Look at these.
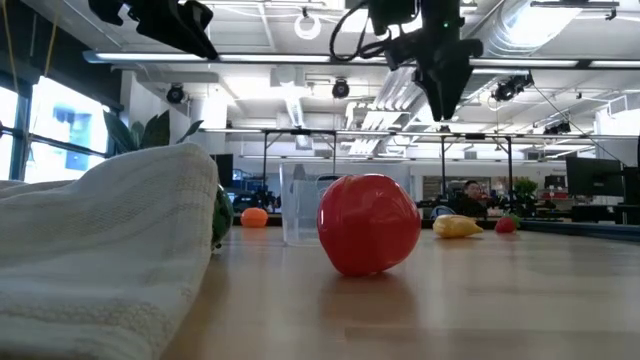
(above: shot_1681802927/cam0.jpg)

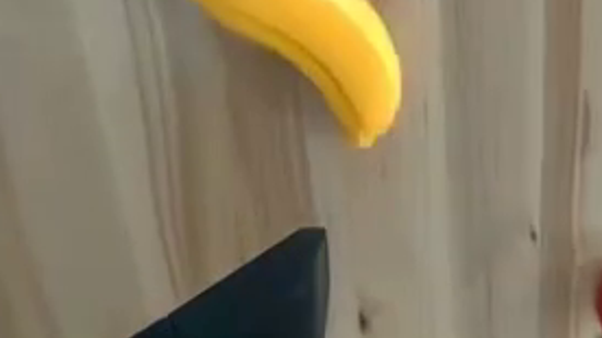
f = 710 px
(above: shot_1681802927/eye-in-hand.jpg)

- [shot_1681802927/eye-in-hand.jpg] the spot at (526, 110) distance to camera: 11.9 inches
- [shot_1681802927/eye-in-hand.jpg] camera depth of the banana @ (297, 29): 9.8 inches
